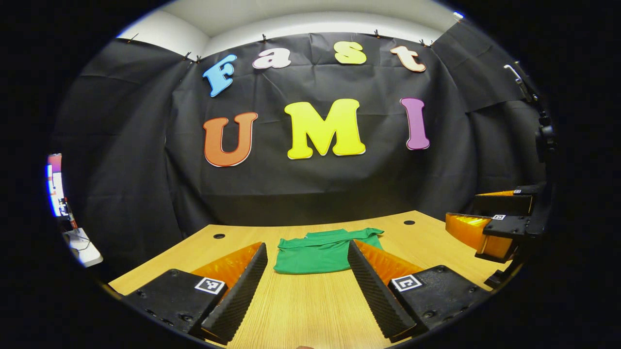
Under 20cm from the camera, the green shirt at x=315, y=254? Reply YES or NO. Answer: NO.
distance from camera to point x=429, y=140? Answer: ~61.7cm.
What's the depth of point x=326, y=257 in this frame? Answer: ~40.4cm.
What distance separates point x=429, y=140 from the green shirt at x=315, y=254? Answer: ~79.6cm.
